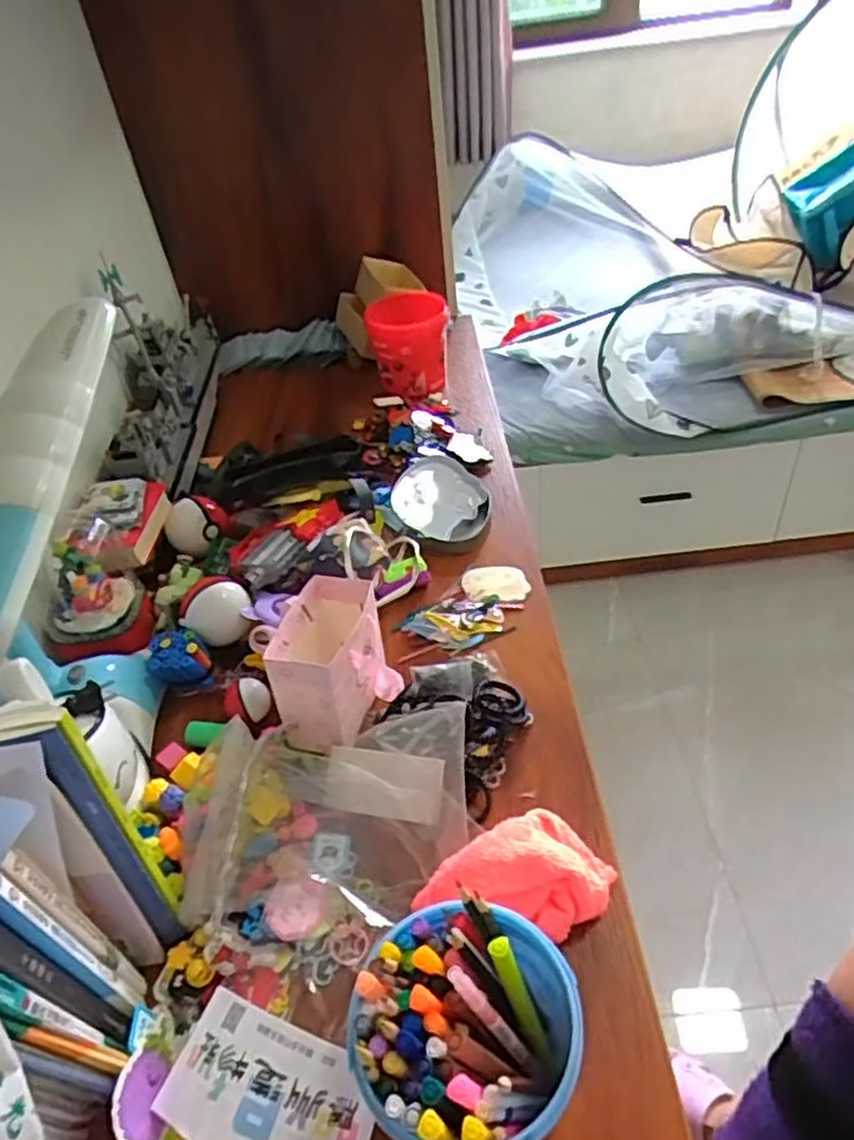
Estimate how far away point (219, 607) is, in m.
0.766
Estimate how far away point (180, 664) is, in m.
0.740
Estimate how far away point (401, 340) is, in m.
1.142
